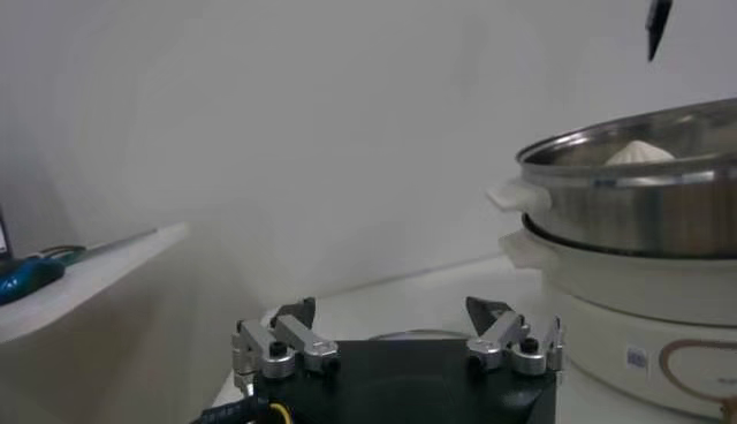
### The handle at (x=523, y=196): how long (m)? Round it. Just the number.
0.06

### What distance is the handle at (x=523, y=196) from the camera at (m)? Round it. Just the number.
0.36

